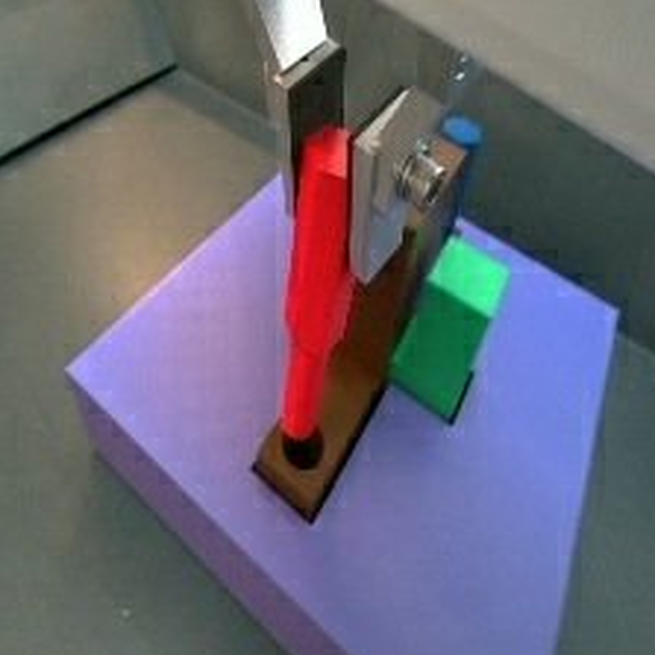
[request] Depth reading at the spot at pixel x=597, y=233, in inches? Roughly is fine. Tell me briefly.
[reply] Looks like 14 inches.
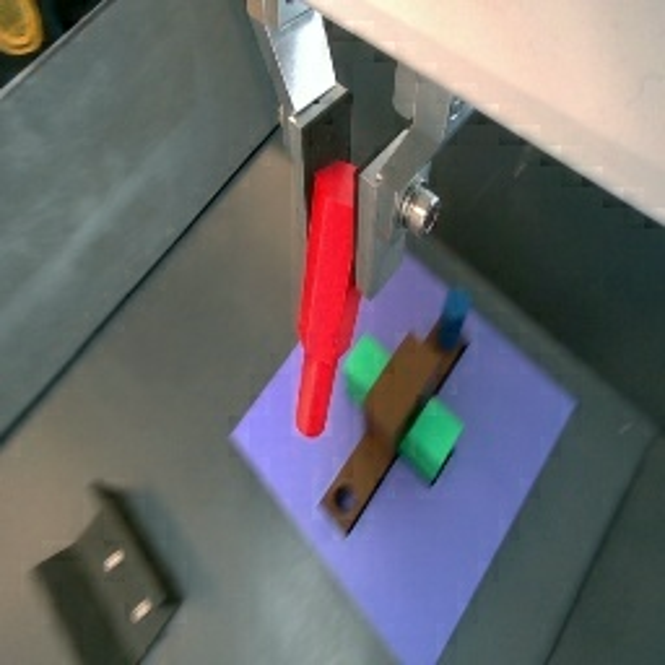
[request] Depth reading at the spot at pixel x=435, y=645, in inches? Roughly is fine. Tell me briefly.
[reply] Looks like 13 inches.
